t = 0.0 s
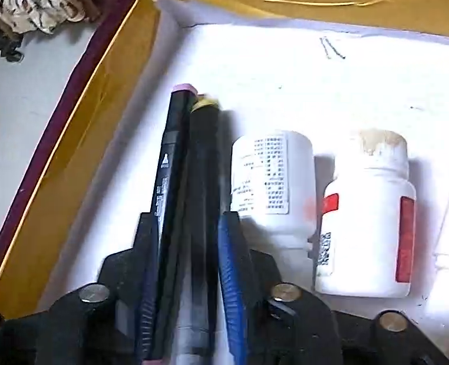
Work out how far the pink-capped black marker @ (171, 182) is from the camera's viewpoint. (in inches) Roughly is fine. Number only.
7
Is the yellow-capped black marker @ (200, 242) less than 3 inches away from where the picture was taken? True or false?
false
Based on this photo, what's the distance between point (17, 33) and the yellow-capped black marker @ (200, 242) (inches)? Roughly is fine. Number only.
97
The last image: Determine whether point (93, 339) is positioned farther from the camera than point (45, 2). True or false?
false
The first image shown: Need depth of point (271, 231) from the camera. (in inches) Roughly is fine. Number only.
5
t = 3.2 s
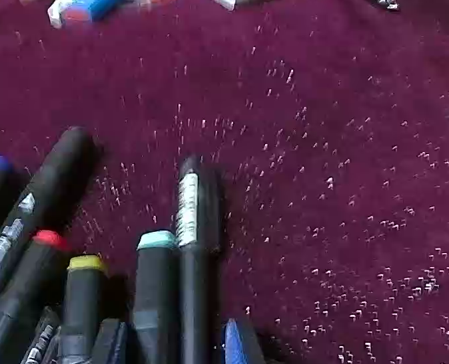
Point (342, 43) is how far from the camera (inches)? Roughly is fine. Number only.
9
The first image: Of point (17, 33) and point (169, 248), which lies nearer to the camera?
point (169, 248)
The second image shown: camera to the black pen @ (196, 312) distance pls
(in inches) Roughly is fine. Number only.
5
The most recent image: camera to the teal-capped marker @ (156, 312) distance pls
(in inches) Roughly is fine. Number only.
5
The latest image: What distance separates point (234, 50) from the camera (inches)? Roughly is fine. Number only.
9
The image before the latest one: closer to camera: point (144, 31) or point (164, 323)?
point (164, 323)
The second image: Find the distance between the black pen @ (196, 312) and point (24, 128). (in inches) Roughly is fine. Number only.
6
